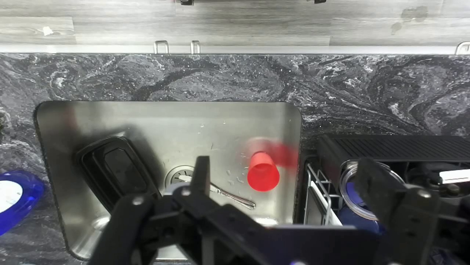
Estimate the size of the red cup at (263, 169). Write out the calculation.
True size: about 9.9 cm
Opposite edges: (263, 152), (263, 191)
Size in the image = 191 - 152 = 39 px
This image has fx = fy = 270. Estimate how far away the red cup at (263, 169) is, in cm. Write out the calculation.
Depth = focal length * true size / size in the image = 270 * 9.9 / 39 = 68.5 cm
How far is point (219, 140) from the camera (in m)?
0.699
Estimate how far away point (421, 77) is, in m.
0.492
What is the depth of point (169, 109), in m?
0.670
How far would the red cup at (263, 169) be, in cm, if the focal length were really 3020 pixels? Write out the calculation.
Depth = focal length * true size / size in the image = 3020 * 9.9 / 39 = 766.6 cm
